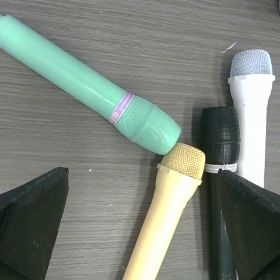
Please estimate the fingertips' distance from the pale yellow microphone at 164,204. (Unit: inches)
about 4.7 inches
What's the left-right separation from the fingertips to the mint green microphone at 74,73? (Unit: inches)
left: 2.6 inches
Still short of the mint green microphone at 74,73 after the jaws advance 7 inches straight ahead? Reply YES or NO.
NO
